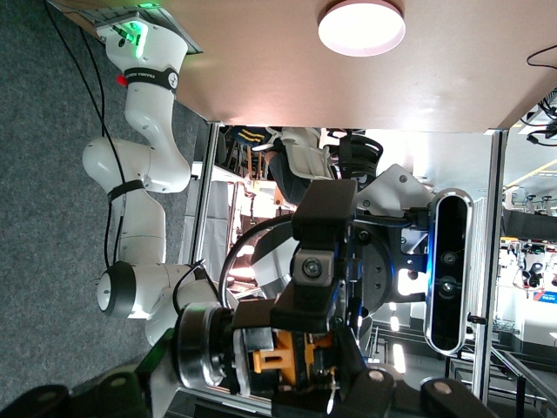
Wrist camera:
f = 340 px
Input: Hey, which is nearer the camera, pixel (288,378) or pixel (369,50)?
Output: pixel (288,378)
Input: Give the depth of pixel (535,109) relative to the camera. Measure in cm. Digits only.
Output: 109.8
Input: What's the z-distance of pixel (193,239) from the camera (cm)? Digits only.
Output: 149.3
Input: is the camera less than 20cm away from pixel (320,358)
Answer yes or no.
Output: yes
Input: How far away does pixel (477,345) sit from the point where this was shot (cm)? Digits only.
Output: 116.2
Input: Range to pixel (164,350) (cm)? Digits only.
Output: 13.2
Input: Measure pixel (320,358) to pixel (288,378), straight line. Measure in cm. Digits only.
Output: 1.5
